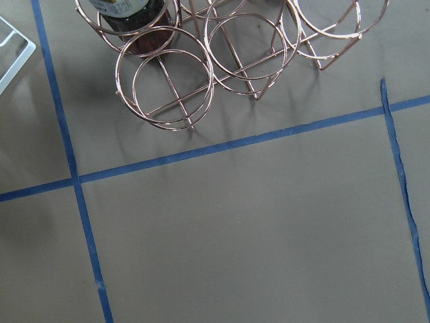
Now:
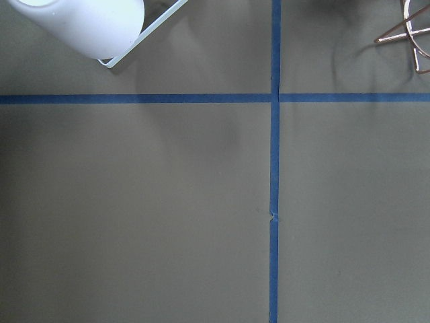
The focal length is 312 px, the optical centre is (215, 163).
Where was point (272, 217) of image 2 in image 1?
[98, 285]
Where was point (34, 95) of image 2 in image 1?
out of view
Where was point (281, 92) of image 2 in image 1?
[79, 174]
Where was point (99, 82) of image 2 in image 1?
out of view
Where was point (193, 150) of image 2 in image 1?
[15, 241]
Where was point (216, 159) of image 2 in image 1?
[36, 245]
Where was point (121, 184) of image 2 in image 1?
out of view
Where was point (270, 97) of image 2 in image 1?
[71, 181]
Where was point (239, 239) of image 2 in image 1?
[74, 312]
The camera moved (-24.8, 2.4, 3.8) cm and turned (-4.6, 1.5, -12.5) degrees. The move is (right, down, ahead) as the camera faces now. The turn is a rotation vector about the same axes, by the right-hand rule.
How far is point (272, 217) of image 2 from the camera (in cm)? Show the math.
Match in image 1: (98, 285)
Lens distortion: small
Corrected for the turn = (98, 285) rotated by (4.6, -1.5, 12.5) degrees = (71, 230)
Shift in x = 71 − 272 = -201 px
Pixels from centre = 71 − 215 = -144 px
Depth = (focal length × move right − pixels from centre × move ahead) ÷ shift = (312 × (-24.8) − (-144) × 3.8) ÷ (-201) = (-7737.6 − (-547.2)) ÷ (-201) = -7190.4 ÷ (-201) = 35.8 cm
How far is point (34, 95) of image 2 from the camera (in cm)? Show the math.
Match in image 1: out of view, so can't triangulate
Depth by eye ≈ 34.2 cm
